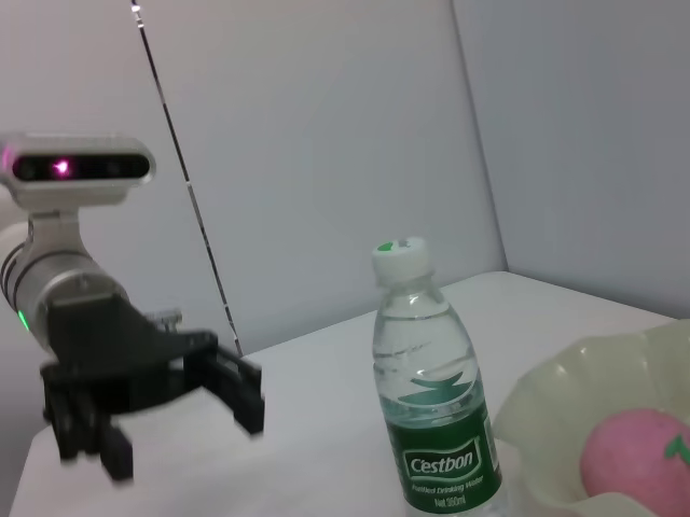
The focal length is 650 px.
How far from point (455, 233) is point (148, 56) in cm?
43.5

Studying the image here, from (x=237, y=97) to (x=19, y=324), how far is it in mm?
349

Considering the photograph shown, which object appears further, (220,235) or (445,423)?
(220,235)

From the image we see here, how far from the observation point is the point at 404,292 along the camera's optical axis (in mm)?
353

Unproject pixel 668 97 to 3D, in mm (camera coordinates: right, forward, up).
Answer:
(270, 563, 139)

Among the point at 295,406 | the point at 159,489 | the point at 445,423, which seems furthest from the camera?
the point at 295,406

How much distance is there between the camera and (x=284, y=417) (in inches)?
23.61

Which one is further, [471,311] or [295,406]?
[471,311]

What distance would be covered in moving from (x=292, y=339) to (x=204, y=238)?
16.3 centimetres

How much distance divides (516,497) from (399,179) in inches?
19.60

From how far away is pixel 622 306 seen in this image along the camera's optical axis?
0.665 m

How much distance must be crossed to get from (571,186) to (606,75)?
13.2 cm

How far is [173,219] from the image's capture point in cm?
76.9

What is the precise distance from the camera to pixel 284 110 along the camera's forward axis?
78.5 cm

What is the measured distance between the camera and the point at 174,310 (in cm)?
74.8

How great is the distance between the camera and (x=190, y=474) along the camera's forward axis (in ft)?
1.771

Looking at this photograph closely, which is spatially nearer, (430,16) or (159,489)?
(159,489)

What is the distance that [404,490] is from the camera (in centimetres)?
37.6

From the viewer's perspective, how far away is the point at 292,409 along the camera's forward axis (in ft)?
2.003

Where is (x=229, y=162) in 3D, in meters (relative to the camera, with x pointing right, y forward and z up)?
(-0.146, 0.776, 0.117)

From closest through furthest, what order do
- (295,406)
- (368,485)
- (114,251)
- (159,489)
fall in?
(368,485)
(159,489)
(295,406)
(114,251)

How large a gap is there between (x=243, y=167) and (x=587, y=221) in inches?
15.61

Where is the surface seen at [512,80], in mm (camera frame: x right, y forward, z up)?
(184, 752, 206)
